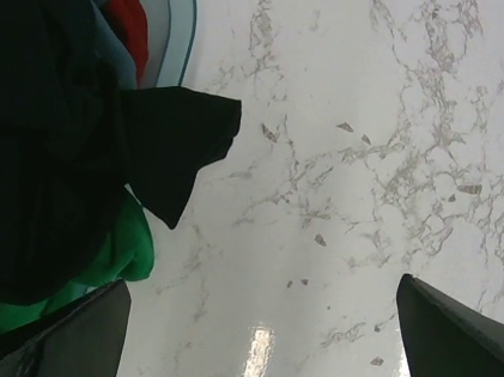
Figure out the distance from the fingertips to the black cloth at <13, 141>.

Close to 10.0cm.

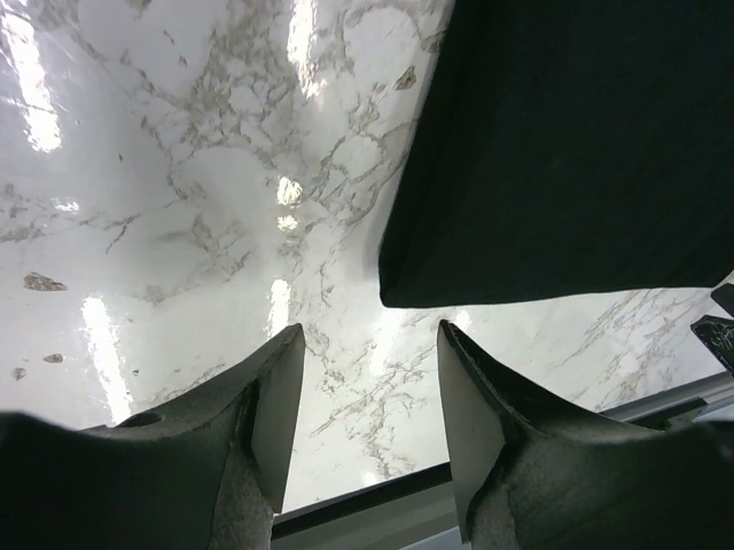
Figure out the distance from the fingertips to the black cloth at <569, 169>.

Close to 10.2cm.

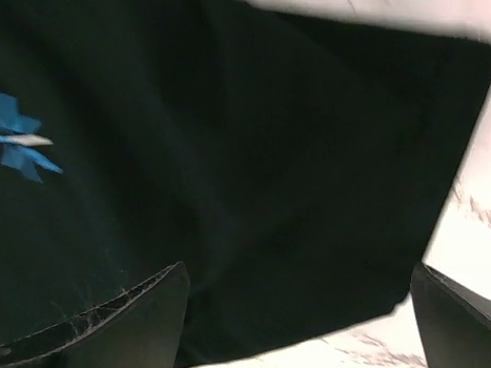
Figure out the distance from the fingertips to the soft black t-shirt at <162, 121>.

Close to 12.2cm.

